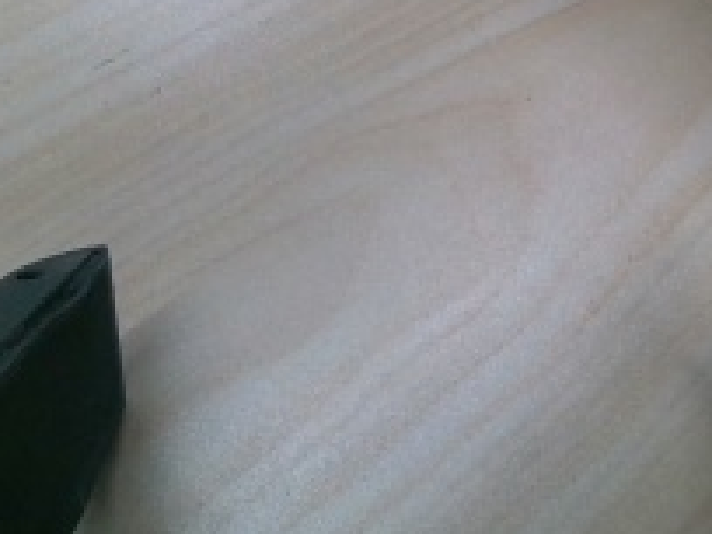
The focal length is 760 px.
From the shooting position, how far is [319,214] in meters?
0.126

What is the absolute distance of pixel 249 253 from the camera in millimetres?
123

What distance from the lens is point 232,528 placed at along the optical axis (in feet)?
0.346

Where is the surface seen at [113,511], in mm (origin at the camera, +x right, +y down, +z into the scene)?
(-34, 34, 106)

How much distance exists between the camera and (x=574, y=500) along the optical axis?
110 mm

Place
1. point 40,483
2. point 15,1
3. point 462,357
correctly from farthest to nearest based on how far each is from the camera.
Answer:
point 15,1 → point 462,357 → point 40,483

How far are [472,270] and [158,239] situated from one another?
51mm

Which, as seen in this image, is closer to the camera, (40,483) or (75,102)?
(40,483)

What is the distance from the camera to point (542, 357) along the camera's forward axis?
0.118 meters

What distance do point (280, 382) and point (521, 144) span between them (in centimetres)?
6.0

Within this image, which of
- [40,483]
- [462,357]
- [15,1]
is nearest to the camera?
[40,483]

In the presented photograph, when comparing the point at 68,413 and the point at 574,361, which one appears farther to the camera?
the point at 574,361

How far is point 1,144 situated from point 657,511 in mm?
118

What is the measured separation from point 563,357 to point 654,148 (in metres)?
0.045

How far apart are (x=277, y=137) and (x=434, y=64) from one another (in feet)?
0.109

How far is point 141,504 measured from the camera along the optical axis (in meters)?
0.106

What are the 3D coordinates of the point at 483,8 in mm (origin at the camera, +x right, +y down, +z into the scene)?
(25, -51, 147)

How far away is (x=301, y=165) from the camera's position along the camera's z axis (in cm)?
13.0

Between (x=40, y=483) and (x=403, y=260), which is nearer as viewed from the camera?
(x=40, y=483)

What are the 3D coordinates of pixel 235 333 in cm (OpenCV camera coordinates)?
(-1.9, 1.0, 11.7)

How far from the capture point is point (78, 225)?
122 millimetres

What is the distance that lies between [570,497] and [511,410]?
0.048ft

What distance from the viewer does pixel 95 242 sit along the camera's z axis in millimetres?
121
